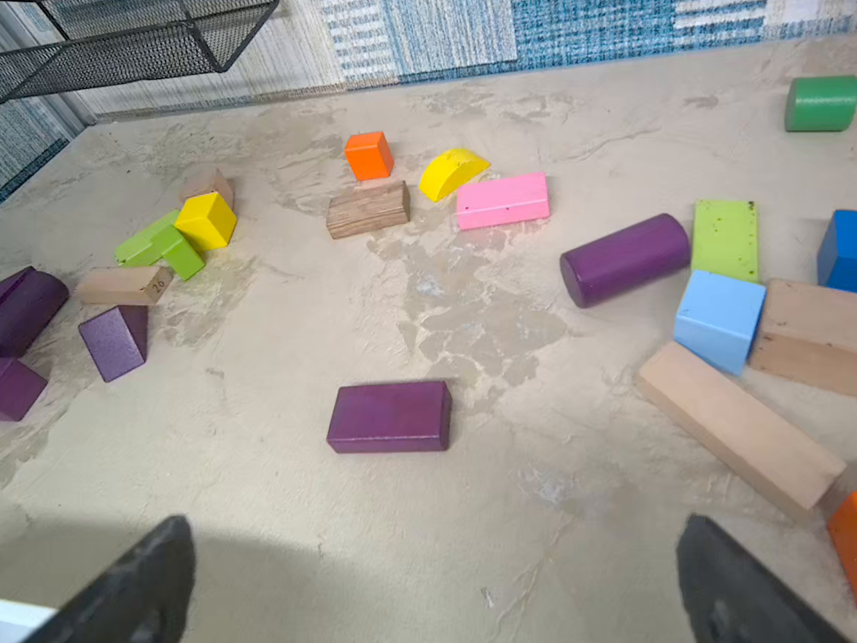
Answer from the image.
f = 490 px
If something were placed exactly halfway between the purple cylinder at pixel (624, 260) and the purple bar, would it appear to the right of the purple cylinder at pixel (624, 260)?
Answer: no
Which side edge of the image is the purple cylinder at pixel (624, 260) not close to, right or left?
Answer: left
